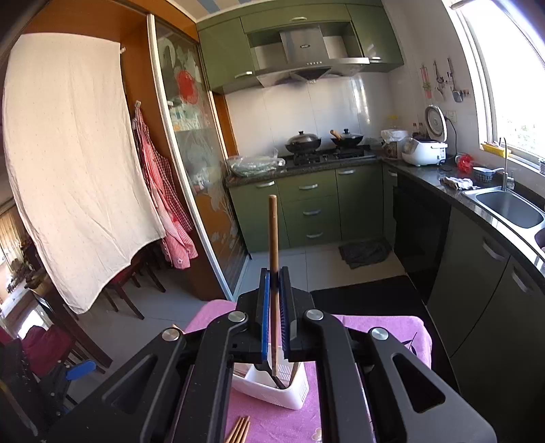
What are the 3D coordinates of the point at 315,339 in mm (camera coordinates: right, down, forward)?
(17, 44, 70)

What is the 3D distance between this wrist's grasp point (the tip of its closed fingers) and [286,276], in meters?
0.023

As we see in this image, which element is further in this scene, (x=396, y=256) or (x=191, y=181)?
(x=396, y=256)

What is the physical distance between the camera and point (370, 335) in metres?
0.065

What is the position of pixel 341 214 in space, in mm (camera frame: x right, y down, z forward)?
(593, -86, 1701)

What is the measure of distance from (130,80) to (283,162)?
137.0cm

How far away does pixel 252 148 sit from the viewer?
6.700ft

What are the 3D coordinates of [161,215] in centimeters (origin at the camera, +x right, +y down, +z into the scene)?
(-63.0, -5.5, 110.3)

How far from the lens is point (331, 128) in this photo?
1871mm

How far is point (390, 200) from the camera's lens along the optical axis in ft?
4.712

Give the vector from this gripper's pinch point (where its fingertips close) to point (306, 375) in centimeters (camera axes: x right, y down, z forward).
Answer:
(6.9, 25.4, 19.8)

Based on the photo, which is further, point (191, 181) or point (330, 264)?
point (330, 264)

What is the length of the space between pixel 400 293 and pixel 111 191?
1895 mm

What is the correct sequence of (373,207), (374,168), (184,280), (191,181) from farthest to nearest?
(184,280) > (373,207) > (374,168) > (191,181)

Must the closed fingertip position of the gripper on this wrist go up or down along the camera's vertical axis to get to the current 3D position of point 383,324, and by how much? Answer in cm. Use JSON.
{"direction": "down", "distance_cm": 18.5}

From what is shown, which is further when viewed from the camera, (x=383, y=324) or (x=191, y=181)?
(x=191, y=181)

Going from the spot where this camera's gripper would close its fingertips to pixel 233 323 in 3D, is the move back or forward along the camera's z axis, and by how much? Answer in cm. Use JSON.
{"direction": "back", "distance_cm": 5.3}

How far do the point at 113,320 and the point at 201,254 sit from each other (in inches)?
52.72

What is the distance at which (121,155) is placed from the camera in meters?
0.961

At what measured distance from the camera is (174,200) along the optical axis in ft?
3.802

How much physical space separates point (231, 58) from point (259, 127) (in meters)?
0.778

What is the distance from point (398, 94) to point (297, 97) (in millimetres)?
1037

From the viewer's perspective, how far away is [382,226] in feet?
5.632

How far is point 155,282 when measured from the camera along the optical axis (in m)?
1.767

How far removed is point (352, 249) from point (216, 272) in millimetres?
1168

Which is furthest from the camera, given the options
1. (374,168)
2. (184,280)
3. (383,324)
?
(184,280)

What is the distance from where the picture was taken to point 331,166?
1522 mm
